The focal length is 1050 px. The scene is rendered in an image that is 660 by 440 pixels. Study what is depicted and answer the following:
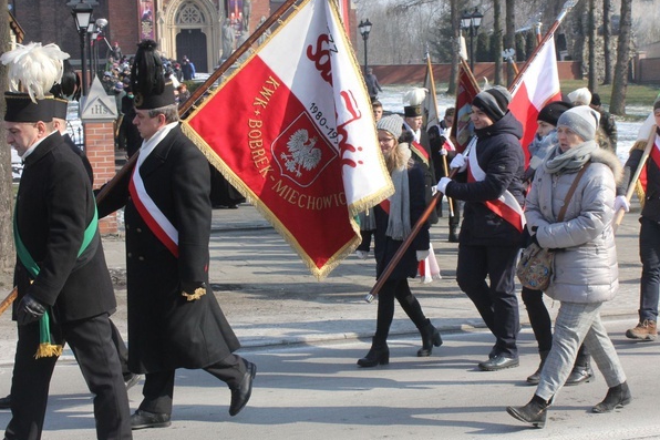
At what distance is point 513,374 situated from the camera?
713 centimetres

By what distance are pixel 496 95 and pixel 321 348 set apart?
8.16ft

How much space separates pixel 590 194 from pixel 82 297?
9.03ft

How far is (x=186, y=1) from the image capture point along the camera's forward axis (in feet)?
181

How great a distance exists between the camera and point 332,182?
694cm

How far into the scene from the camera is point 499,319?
7138mm

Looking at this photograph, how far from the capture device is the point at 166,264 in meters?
5.65

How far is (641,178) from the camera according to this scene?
8650 mm

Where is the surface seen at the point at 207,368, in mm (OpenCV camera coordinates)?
(-671, 814, 5801)

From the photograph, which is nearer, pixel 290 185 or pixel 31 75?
pixel 31 75

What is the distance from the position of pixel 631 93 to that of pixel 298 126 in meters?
40.5

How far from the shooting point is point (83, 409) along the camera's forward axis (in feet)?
21.4

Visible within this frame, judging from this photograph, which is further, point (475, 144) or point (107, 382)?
point (475, 144)

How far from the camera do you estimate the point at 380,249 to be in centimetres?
752

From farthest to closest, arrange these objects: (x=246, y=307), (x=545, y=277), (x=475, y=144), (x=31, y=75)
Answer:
(x=246, y=307) > (x=475, y=144) > (x=545, y=277) > (x=31, y=75)

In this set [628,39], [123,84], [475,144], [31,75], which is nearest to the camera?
[31,75]

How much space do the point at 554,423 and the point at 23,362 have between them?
293 centimetres

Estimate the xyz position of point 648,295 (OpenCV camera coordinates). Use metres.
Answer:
(2.43, 0.57, 7.98)

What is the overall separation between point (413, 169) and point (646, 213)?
195cm

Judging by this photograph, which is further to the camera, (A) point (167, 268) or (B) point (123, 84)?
(B) point (123, 84)

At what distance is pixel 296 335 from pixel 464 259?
1.89 meters

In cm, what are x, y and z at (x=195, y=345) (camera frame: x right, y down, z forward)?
(-72, 67, 566)

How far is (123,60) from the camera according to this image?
31.2 m
